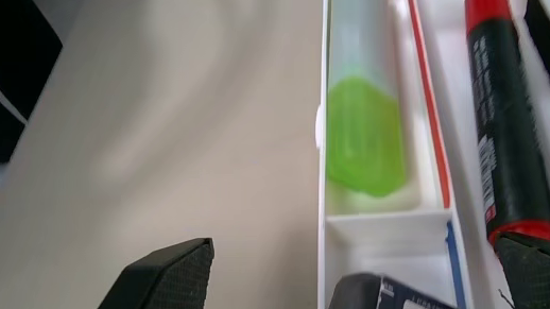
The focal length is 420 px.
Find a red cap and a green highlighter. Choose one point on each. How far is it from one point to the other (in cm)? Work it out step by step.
Red cap: at (486, 1), depth ≈ 15.6 cm
Green highlighter: at (365, 160), depth ≈ 12.4 cm
Gap in the image plane ≈ 8.1 cm
Depth gap = 15.6 − 12.4 = 3.2 cm
Distance = √(gap in the image plane² + depth gap²) = √(8.1² + 3.2²) = 8.7 cm
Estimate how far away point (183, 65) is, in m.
0.20
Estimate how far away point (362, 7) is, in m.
0.16
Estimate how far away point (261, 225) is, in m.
0.14
